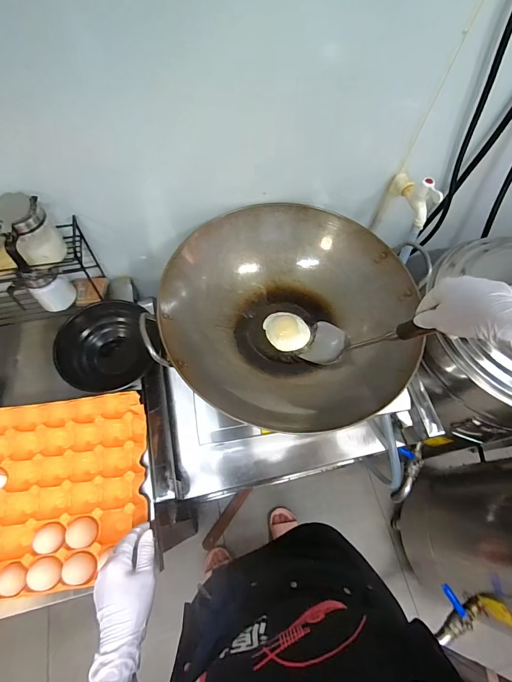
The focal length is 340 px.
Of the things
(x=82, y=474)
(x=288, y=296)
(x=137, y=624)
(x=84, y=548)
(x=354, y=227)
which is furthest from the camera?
(x=288, y=296)

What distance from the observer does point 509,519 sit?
2.958 feet

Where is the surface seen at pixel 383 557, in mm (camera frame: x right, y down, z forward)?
(467, 796, 1250)

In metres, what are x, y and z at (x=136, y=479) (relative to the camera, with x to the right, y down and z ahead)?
(-0.204, 0.237, 0.580)

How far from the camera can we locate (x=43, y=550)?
1.706 feet

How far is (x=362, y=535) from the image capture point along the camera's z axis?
1.272m

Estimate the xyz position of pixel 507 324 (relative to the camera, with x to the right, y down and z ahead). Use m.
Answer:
(0.237, -0.016, 0.320)

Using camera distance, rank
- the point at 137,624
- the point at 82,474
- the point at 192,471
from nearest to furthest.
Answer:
the point at 137,624, the point at 82,474, the point at 192,471

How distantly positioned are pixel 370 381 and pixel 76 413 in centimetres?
54.3

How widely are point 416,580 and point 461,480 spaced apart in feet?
1.354

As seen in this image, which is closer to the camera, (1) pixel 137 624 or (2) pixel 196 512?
(1) pixel 137 624

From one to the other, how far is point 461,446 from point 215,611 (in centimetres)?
85.8

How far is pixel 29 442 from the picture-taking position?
60.7 centimetres

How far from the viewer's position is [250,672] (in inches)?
14.96

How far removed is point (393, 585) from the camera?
1.219m

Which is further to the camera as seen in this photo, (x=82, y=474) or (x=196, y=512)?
(x=196, y=512)

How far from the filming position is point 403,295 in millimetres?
644

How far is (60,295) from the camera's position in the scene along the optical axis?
0.713 m

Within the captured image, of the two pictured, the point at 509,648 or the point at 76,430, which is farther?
the point at 509,648

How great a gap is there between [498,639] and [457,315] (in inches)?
54.92

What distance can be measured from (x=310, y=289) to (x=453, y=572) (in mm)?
870

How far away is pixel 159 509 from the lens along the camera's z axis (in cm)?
115.2

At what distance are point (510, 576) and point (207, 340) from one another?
3.012ft
